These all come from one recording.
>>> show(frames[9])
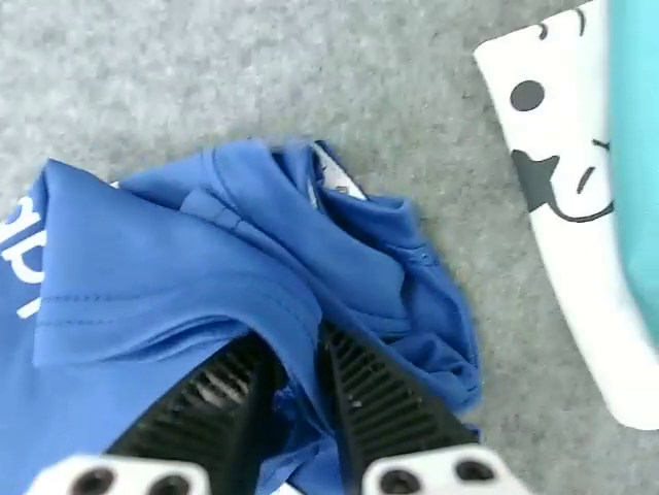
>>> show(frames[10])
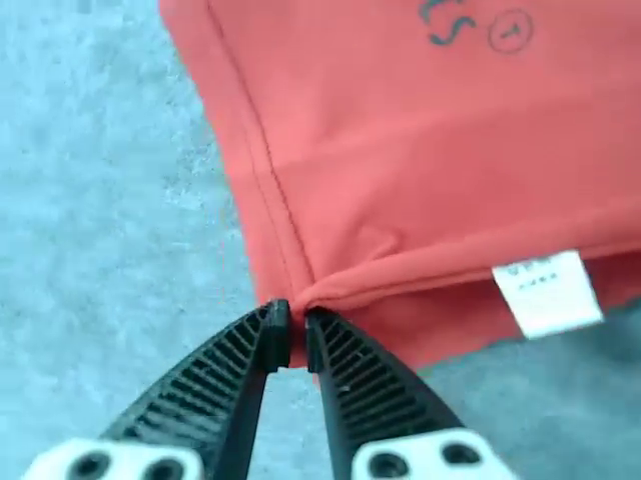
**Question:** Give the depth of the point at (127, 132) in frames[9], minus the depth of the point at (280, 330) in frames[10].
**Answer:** 4.4 centimetres

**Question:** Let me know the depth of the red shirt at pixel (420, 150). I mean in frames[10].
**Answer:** around 13.2 centimetres

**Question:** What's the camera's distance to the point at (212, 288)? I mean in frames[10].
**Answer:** around 17.5 centimetres

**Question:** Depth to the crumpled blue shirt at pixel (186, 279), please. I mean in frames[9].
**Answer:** around 12.2 centimetres

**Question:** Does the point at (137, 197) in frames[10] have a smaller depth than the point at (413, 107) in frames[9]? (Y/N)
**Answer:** N

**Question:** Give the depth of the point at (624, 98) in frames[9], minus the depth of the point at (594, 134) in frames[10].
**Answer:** 2.4 centimetres

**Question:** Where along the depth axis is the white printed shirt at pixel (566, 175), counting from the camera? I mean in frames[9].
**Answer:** around 15.6 centimetres

